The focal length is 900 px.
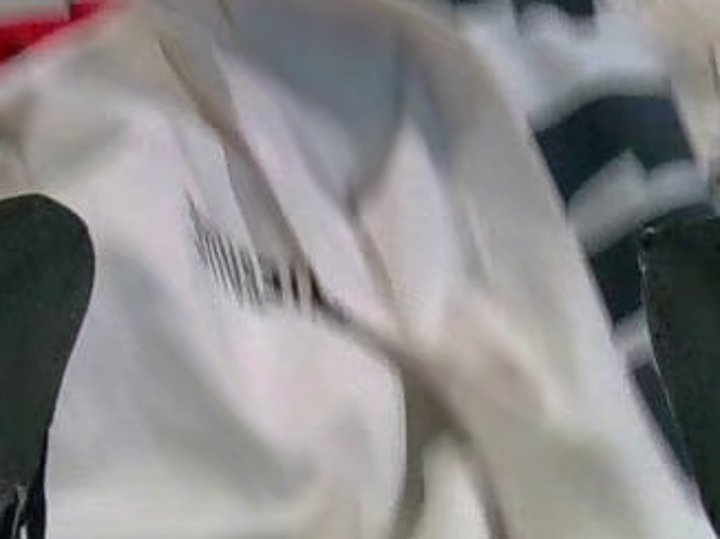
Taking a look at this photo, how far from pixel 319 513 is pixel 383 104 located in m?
0.12

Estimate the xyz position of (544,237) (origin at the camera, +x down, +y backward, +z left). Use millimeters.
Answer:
(-8, -221, -44)

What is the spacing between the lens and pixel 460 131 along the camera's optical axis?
0.782ft

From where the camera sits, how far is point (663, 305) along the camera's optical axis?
0.320 ft

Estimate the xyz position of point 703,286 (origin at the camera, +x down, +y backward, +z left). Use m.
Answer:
(0.002, -0.091, -0.033)

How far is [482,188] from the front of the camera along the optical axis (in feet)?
0.76

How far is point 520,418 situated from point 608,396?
0.02 metres

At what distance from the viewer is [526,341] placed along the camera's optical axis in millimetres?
209

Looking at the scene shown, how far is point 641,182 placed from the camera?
8.98 inches

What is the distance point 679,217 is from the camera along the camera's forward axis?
0.738 feet

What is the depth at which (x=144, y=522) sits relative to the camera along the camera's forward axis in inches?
5.73

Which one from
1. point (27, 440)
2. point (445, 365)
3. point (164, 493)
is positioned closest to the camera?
point (27, 440)

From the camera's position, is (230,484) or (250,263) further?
(250,263)

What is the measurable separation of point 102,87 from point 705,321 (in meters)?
0.18

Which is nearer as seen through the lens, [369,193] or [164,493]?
[164,493]

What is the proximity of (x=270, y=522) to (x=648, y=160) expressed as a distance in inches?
5.37

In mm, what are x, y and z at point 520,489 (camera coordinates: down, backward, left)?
(44, -185, -31)

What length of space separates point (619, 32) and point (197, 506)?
0.19 metres

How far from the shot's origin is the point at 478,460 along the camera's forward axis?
0.614ft

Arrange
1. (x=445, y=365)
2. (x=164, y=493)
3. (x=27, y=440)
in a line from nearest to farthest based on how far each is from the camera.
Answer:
1. (x=27, y=440)
2. (x=164, y=493)
3. (x=445, y=365)

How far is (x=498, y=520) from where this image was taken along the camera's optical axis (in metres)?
0.18

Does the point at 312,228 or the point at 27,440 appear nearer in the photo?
the point at 27,440

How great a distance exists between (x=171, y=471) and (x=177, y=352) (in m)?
0.02
